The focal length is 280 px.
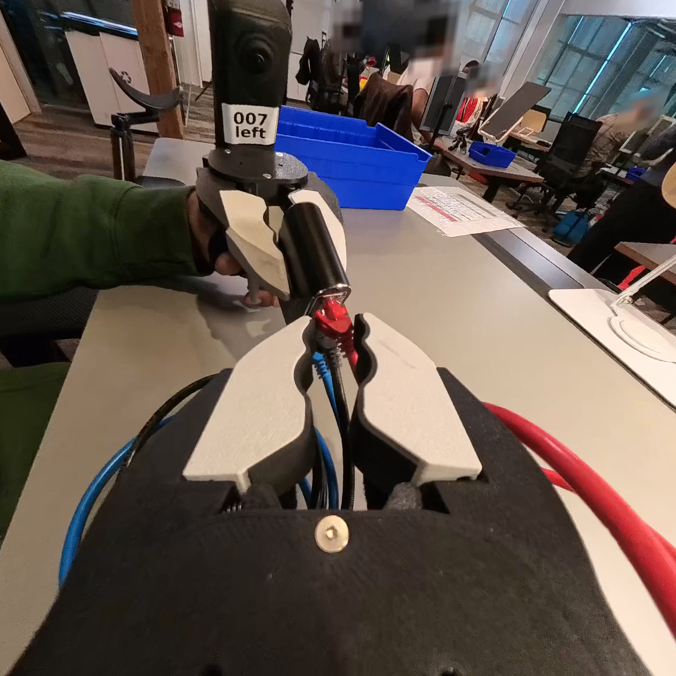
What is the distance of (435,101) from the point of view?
1.746 m

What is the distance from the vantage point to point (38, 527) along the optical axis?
149mm

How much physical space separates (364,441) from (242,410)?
34 millimetres

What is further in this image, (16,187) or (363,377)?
(16,187)

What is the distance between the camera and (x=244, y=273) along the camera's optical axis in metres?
0.252

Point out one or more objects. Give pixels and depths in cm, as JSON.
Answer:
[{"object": "desk", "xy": [457, 292], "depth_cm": 39.8}, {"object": "printed sheet", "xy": [461, 210], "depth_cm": 64.1}]

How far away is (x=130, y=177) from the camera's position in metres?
0.452

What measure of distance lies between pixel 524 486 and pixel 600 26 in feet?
27.863

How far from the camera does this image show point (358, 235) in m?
0.456

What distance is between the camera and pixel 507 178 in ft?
7.710

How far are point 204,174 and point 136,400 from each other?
6.56 inches

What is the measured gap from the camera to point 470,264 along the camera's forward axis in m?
0.465

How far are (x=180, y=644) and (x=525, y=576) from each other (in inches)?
2.04

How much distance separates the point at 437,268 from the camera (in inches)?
17.10

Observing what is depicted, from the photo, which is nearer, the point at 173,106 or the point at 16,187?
the point at 16,187

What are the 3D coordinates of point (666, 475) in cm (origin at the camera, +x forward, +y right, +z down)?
(25.3, 29.3, 12.2)

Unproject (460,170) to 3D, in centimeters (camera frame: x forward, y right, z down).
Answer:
(325.1, 140.6, -191.9)

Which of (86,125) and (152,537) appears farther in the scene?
(86,125)
